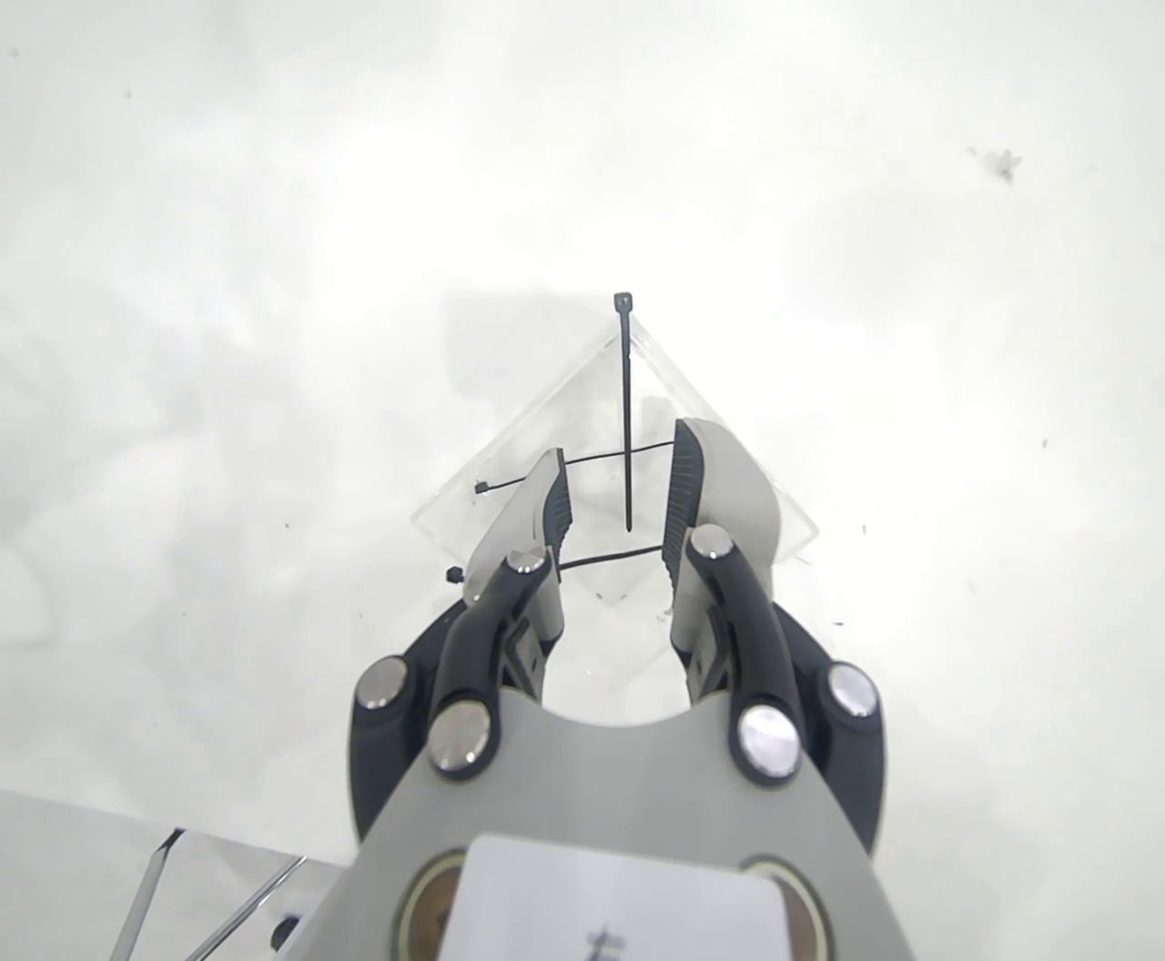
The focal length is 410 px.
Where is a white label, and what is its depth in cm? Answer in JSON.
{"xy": [528, 899], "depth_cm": 4.5}
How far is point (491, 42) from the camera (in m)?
0.135
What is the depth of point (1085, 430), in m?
0.169
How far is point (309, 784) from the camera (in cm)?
19.6
